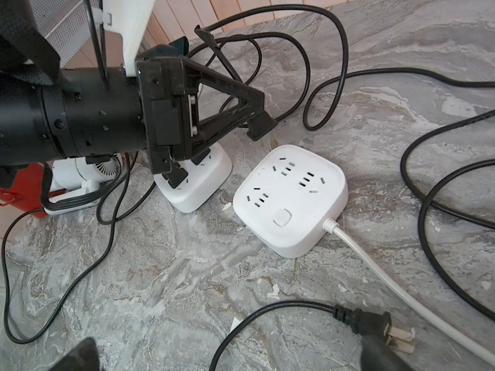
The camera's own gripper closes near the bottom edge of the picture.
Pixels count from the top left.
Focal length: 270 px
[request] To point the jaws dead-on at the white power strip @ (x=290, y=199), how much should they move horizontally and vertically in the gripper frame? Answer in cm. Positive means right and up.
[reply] 5.6, -2.9
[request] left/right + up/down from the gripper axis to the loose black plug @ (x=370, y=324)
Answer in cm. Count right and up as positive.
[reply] 9.9, -7.2
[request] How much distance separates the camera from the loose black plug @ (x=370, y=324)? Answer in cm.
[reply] 19.2
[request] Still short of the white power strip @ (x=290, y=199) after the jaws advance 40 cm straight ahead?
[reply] No
